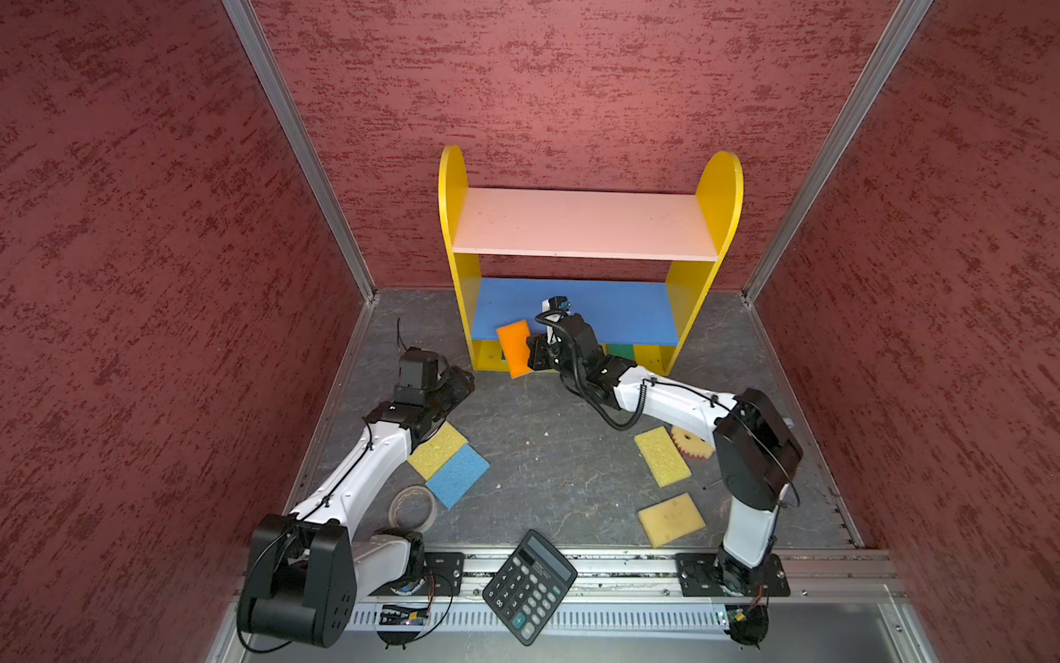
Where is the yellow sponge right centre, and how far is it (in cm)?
(657, 449), 90.3 cm
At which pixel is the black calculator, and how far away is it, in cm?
(525, 594), 71.3 cm
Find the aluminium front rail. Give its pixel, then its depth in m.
(843, 606), 0.765 m
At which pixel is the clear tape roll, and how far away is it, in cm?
(414, 508), 82.9 cm
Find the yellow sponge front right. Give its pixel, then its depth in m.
(665, 522), 0.806 m
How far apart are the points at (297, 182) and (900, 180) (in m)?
1.259
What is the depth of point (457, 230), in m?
0.780
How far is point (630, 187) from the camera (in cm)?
99.2
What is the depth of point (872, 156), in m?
0.833
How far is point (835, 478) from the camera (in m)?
0.927
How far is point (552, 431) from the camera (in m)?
0.945
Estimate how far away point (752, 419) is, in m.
0.550
